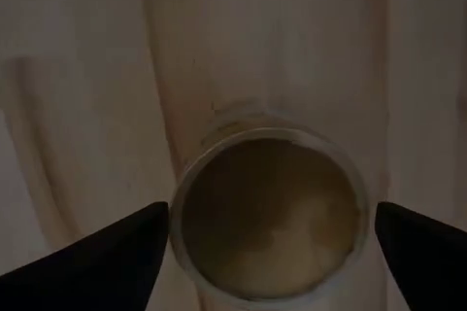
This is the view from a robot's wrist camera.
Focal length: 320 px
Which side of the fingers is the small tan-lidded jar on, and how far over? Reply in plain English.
Just about 0.3 cm to the left.
